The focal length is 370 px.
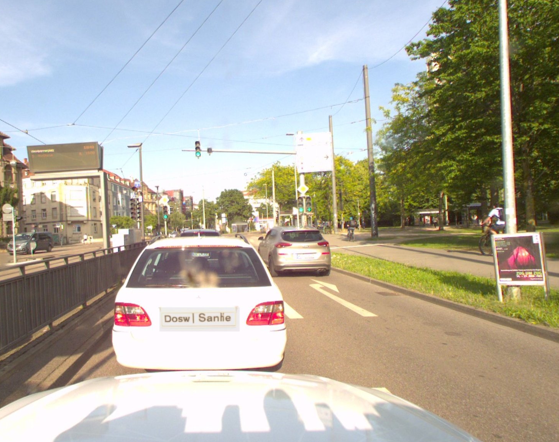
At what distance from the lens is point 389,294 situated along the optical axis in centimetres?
935

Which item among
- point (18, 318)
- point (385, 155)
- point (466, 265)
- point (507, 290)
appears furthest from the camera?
point (385, 155)

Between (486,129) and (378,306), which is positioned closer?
(378,306)

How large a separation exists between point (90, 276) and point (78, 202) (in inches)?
2828

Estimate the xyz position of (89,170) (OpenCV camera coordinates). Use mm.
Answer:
(-4469, -1171, 8002)

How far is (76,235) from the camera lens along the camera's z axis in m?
68.0

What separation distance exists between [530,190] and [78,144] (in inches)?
633

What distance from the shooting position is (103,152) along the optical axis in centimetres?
831

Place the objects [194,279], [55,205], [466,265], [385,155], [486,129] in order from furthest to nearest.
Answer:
[55,205]
[385,155]
[486,129]
[466,265]
[194,279]

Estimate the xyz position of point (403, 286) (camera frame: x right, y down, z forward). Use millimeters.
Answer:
(2781, 1555, 9689)

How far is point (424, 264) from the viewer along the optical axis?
1304 centimetres

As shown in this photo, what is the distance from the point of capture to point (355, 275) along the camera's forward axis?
12163mm

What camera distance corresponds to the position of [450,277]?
10047 mm

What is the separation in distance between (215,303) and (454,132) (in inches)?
610

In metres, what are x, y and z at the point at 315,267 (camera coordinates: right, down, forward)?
(0.92, 1.37, 11.58)

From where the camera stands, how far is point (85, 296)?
19.3 feet

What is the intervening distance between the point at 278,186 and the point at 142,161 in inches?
2209

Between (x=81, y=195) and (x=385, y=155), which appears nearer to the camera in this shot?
(x=385, y=155)

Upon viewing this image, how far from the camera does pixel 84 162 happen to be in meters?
7.87

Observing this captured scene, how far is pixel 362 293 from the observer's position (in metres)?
9.35

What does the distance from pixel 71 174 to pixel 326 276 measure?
8211mm

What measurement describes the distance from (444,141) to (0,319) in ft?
55.9

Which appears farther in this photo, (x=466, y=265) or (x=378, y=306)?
(x=466, y=265)
